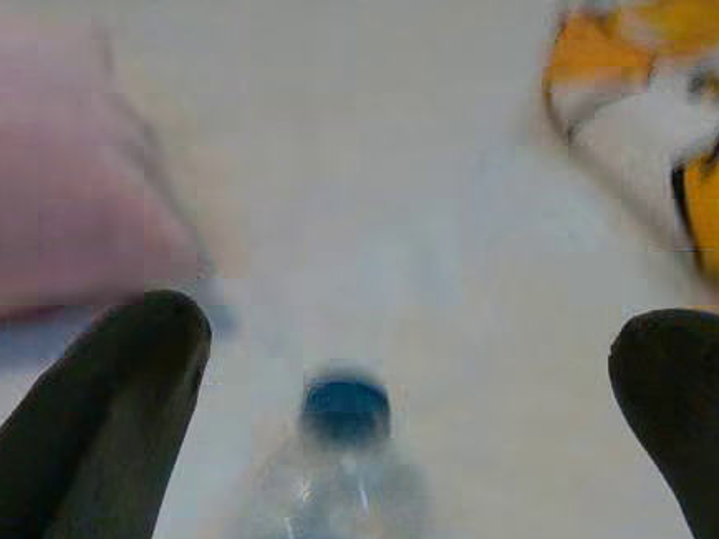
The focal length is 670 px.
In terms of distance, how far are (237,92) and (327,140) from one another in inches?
4.89

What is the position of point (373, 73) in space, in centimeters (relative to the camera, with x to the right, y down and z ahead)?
(1.2, -16.1, 56.0)

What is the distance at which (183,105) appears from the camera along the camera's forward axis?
1.745ft

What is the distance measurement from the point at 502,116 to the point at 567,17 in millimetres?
175

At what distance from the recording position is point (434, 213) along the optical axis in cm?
38.5

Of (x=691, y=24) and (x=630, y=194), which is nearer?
(x=630, y=194)

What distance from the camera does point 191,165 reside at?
449mm

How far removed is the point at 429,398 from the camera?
27.4 cm

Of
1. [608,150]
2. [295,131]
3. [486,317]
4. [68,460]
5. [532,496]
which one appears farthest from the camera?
[295,131]

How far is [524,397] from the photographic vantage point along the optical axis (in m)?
0.272

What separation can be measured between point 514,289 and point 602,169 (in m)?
0.114

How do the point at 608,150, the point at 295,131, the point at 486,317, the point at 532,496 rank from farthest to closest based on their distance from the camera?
the point at 295,131 > the point at 608,150 > the point at 486,317 > the point at 532,496

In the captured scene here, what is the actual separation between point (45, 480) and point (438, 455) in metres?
0.205

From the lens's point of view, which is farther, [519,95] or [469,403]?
[519,95]

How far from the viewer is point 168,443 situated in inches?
3.51

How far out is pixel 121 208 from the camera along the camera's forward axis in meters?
0.268

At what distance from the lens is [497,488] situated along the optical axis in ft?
0.781

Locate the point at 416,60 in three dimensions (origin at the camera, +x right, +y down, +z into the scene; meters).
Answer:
(0.049, -0.177, 0.577)

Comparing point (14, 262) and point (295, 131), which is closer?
point (14, 262)

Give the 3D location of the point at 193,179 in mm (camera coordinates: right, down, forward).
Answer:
(-106, -57, 431)

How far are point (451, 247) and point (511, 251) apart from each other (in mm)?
31

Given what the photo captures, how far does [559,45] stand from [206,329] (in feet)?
1.652

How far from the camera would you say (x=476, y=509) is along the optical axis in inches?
9.14
